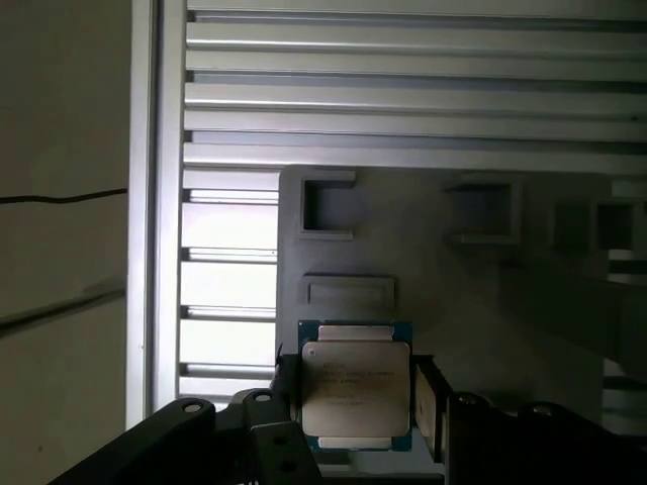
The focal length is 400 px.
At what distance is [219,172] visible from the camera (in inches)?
10.52

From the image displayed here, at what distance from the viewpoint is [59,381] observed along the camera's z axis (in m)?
1.11

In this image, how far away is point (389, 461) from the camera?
258 millimetres

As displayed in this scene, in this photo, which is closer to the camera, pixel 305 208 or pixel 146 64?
pixel 305 208

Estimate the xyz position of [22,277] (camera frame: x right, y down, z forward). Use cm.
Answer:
(-83.6, 8.3, 109.3)

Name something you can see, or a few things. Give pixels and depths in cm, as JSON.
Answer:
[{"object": "cpu", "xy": [356, 388], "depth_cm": 15.5}]

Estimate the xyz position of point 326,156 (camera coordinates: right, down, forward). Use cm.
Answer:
(0.1, -6.0, 26.5)

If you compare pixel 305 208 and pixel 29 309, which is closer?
pixel 305 208

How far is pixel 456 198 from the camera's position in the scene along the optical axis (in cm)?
25.9

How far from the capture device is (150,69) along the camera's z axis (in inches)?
10.37

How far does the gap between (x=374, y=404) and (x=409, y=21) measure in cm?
23.9

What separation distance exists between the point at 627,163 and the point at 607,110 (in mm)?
37

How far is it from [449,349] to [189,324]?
0.575 ft

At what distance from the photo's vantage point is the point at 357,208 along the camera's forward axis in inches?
10.24

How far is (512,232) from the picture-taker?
0.22 meters

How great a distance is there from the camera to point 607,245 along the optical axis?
9.39 inches

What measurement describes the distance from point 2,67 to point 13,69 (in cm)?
3.0

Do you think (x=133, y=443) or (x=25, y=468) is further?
(x=25, y=468)
